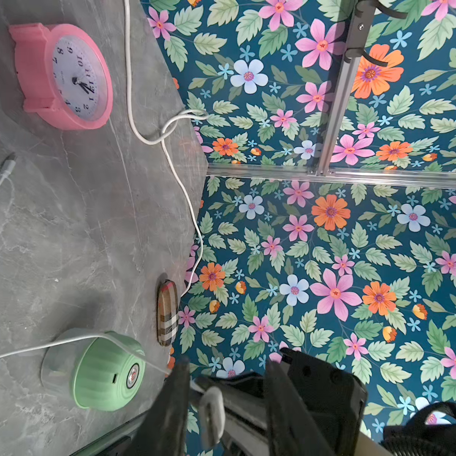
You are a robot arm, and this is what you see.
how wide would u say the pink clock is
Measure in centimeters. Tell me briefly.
Approximately 10.4 centimeters.

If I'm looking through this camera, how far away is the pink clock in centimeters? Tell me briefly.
Maybe 28.6 centimeters.

